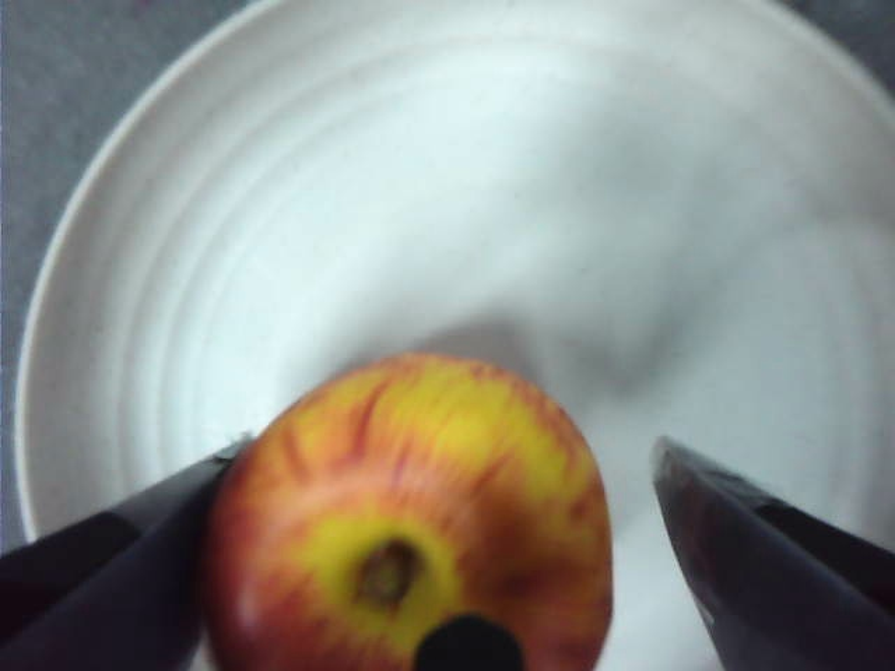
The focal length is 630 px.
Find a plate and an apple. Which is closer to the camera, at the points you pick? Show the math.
Plate: pixel (625, 201), depth ≈ 15.2 cm
Apple: pixel (424, 492), depth ≈ 8.9 cm
Comparison: 8.9 < 15.2
Answer: apple
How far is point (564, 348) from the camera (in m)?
0.154
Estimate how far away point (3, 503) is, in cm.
15.8
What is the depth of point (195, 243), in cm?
14.3
